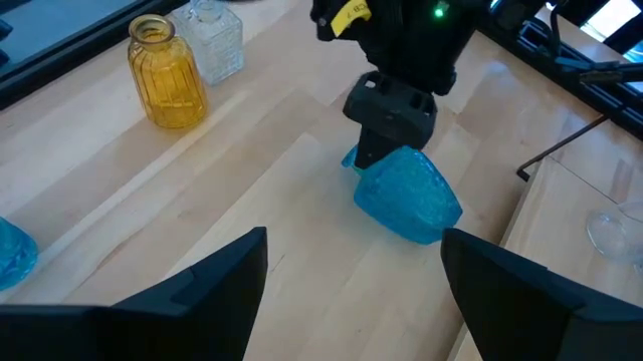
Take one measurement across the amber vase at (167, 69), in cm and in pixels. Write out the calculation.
Real span: about 5.8 cm
Endpoints: (134, 81), (194, 61)
Span in the image = sqrt((194 - 134)^2 + (81 - 61)^2) = 63 px
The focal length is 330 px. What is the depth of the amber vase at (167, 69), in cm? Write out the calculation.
Depth = focal length * real span / span in the image = 330 * 5.8 / 63 = 30.4 cm
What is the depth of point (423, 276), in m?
0.351
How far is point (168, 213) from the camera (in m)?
0.322
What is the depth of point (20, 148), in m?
0.317
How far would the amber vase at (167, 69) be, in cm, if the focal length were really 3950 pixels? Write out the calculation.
Depth = focal length * real span / span in the image = 3950 * 5.8 / 63 = 363.7 cm
